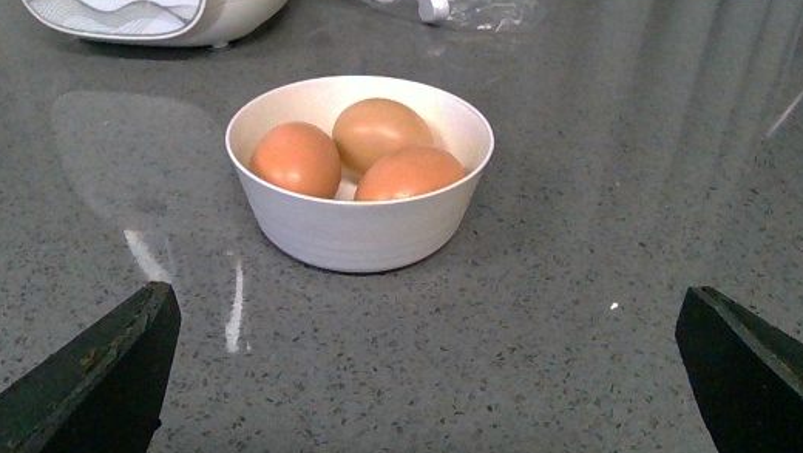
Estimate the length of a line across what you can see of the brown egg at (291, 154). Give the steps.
True span ≈ 3.9 cm
Edges: (259, 143), (341, 171)
Span in the image = √((341 - 259)² + (171 - 143)²) = 87 px
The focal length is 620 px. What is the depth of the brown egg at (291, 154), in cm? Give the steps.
Depth = focal length × true span / span in the image = 620 × 3.9 / 87 = 27.8 cm
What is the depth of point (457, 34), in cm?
54.2
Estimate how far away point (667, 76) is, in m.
0.466
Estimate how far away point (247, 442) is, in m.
0.194
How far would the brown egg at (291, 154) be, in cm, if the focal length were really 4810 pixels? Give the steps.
Depth = focal length × true span / span in the image = 4810 × 3.9 / 87 = 215.6 cm
